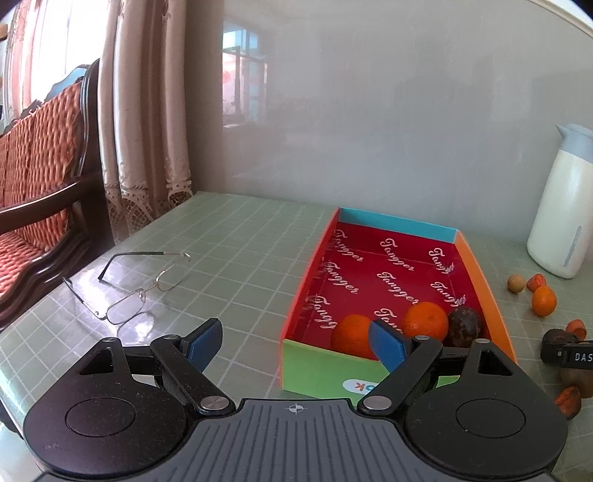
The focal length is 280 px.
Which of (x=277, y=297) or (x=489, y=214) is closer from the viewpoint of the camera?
(x=277, y=297)

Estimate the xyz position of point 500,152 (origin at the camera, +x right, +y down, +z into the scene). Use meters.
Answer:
(0.380, -0.192, 0.384)

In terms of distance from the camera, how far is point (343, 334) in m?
0.199

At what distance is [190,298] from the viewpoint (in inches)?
10.71

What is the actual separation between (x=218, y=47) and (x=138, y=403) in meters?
0.644

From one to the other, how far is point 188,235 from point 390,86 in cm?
42.8

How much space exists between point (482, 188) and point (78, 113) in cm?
94.8

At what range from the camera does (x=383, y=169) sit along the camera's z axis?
1.591 ft

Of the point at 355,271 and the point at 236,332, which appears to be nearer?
the point at 236,332

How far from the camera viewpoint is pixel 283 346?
0.158 meters

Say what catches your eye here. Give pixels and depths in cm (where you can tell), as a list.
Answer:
- table (237, 252): 35.6 cm
- box (478, 274): 23.4 cm
- glasses (141, 289)

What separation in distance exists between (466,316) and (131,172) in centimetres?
61.0

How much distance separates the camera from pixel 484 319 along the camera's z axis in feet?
0.649

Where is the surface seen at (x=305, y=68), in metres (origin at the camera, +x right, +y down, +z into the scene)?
(0.018, -0.354, 0.439)

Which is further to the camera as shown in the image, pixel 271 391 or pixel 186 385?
pixel 271 391

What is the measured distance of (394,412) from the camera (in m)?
0.057

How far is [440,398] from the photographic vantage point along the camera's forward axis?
0.191 ft

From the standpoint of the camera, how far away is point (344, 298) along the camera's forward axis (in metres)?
0.283
